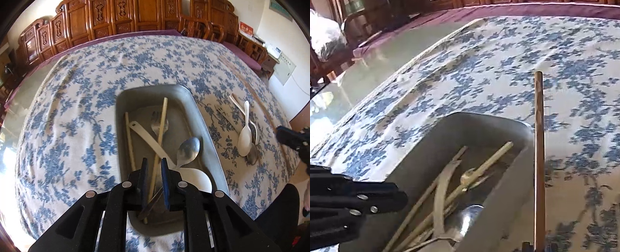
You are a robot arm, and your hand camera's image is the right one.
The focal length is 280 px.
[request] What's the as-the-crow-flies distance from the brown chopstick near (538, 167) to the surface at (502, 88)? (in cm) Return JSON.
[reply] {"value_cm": 32.0}
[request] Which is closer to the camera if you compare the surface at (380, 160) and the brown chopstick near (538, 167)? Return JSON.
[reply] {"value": "brown chopstick near (538, 167)"}
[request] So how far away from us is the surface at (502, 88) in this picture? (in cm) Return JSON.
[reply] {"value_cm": 45.4}
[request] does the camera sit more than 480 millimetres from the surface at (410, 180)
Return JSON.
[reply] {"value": false}
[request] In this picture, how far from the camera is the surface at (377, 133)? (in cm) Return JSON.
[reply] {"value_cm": 47.6}
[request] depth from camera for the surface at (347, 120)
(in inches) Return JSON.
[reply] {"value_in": 22.7}
